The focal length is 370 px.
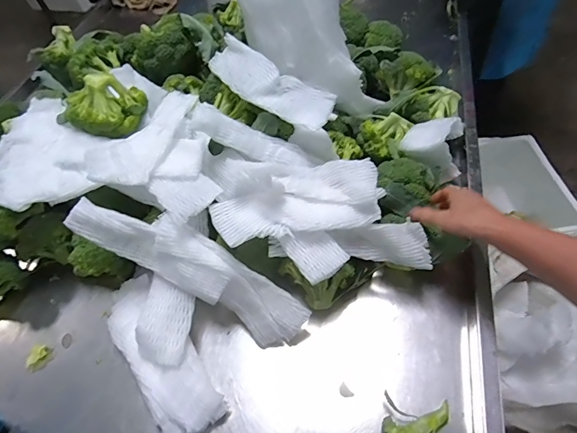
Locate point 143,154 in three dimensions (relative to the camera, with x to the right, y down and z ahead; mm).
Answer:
(-211, -90, 541)

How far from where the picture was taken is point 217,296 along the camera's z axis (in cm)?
51.8

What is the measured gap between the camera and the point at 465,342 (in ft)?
1.715

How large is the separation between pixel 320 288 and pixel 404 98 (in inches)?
16.09

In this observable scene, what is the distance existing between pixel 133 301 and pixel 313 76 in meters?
0.503

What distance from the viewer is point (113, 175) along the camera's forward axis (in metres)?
0.522

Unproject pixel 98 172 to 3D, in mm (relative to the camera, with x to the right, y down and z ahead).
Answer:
(-266, -61, 520)

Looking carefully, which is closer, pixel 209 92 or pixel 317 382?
pixel 317 382

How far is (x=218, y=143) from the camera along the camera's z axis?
1.730ft

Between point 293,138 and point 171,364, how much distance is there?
0.381 m

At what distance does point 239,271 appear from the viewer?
514mm

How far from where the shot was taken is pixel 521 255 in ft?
1.384

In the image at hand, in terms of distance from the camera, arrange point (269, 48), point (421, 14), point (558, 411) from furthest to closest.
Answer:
1. point (421, 14)
2. point (269, 48)
3. point (558, 411)

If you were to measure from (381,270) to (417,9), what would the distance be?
3.045ft

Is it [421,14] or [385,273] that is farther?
[421,14]

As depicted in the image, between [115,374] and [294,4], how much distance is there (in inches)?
25.11

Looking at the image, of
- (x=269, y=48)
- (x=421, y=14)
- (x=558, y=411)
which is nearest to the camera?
(x=558, y=411)

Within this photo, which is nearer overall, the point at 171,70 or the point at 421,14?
the point at 171,70

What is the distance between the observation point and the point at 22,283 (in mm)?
631

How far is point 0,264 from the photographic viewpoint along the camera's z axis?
0.595 meters

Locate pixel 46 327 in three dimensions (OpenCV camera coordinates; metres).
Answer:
(-0.393, 0.181, 0.603)

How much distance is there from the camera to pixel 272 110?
0.543 metres

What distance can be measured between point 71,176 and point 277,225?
32.8cm
